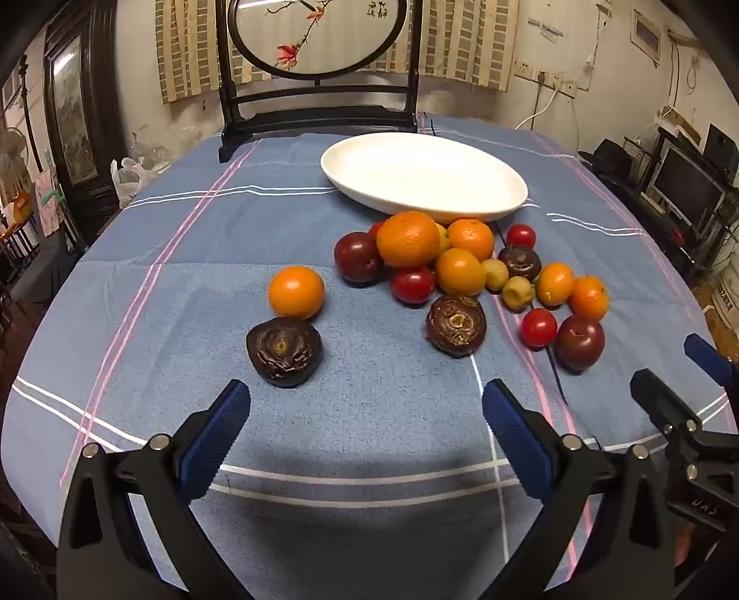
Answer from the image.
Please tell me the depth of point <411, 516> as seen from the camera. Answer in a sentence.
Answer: It's 0.117 m away.
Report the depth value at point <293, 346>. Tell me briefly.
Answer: Maybe 0.162 m.
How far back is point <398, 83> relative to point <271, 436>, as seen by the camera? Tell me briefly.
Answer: About 0.751 m further away.
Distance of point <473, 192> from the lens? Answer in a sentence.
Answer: I'd say 0.328 m.
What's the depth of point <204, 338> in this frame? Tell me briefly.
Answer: Roughly 0.186 m from the viewpoint.
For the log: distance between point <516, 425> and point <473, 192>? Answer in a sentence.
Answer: It's about 0.323 m.
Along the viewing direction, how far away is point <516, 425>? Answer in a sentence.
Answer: The camera is 0.077 m from point <516, 425>.
